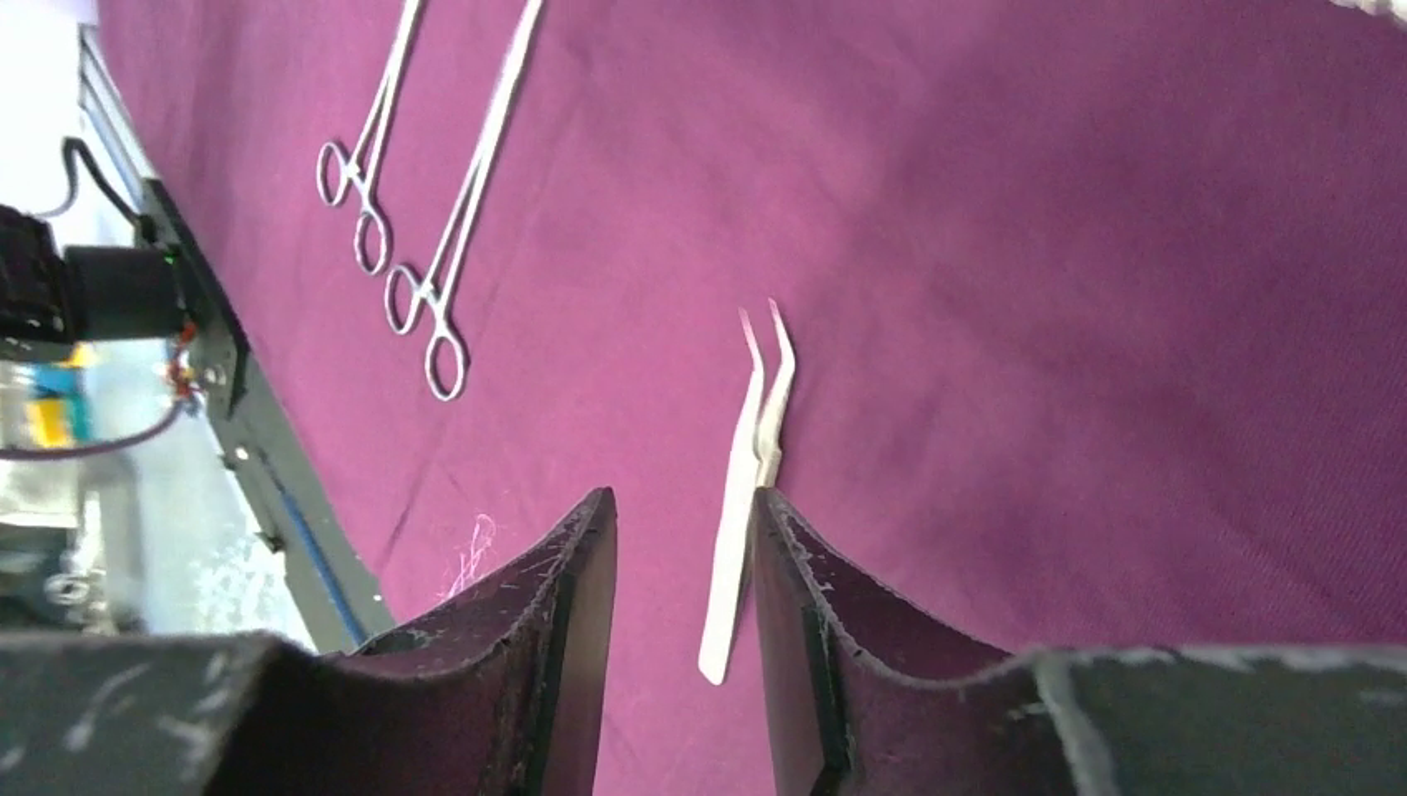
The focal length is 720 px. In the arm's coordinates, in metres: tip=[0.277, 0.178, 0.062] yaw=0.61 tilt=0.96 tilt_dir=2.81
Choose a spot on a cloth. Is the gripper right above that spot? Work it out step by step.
Cloth: at (1052, 199)
Where the gripper would land: (812, 460)
Gap right in the image ~ 0.054 m
Gap up in the image ~ 0.062 m
Image right, in the arm's axes = (cos(yaw), sin(yaw)) = (cos(0.61), sin(0.61)) = (0.820, 0.573)
Image up, in the arm's axes = (-sin(yaw), cos(yaw)) = (-0.573, 0.820)
Move = gap right * image right + gap up * image up = 0.054 * (0.820, 0.573) + 0.062 * (-0.573, 0.820) = (0.009, 0.082) m
Target = tip + move = (0.277, 0.178) + (0.009, 0.082) = (0.286, 0.260) m
Length of the move = sqrt(0.009**2 + 0.082**2) = 0.082 m
Lined up (within 0.02 m)? 0.082 >= 0.02, so no
